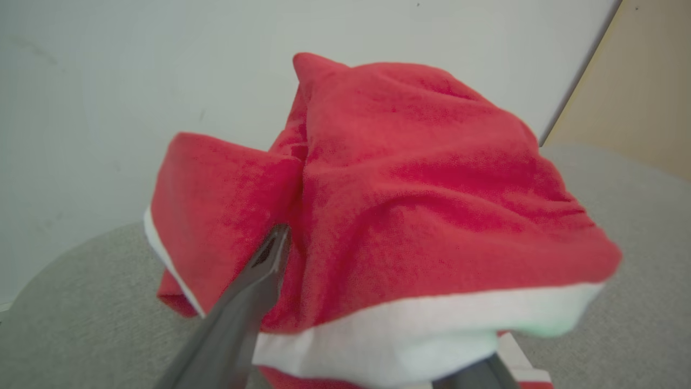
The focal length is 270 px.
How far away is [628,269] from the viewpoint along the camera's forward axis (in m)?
0.228

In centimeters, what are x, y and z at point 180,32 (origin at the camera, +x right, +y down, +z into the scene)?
(-20.6, -22.9, 31.6)

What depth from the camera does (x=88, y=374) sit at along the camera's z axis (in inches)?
5.09

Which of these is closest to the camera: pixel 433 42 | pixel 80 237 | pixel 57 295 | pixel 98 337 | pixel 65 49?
pixel 98 337

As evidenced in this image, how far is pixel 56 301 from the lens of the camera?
17.0cm

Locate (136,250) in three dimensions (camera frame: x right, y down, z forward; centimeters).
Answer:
(-16.2, 2.7, 20.0)

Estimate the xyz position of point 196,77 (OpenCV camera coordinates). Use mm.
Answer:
(-203, -189, 352)

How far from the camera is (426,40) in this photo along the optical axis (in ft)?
1.596

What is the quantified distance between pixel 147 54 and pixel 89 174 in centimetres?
18.5

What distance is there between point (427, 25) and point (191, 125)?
1.450 ft

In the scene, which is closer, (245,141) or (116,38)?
(116,38)

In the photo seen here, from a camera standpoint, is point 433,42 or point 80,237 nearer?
point 80,237

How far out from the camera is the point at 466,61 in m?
0.562

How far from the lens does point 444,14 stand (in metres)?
0.472

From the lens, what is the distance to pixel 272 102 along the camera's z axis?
1.383 feet

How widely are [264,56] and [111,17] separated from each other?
0.178 metres

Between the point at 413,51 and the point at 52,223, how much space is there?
65.2 cm

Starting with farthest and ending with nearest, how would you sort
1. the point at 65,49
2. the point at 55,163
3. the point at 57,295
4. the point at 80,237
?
the point at 80,237, the point at 55,163, the point at 65,49, the point at 57,295

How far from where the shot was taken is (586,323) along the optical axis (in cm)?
17.4

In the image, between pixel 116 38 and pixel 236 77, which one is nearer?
pixel 116 38

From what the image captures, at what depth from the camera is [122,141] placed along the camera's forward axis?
352 millimetres

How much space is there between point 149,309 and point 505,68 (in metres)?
0.811

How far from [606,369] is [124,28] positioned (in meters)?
0.537
